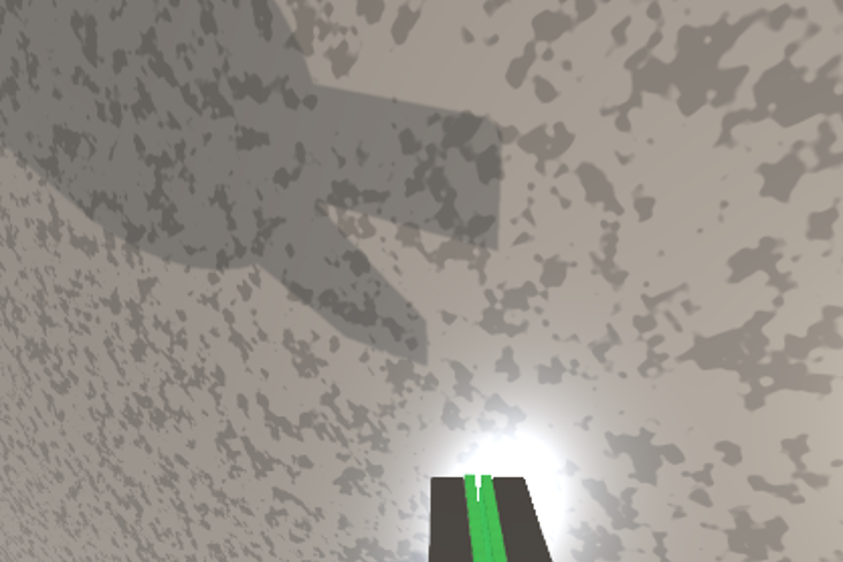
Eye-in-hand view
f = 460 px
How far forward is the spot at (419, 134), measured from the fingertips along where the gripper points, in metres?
~0.046 m.
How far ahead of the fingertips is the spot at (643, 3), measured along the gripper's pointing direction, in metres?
~0.027 m.
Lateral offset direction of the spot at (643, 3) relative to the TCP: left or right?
Right.
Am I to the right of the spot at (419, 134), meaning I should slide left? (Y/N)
Y.
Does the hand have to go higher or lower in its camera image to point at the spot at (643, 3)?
Up.
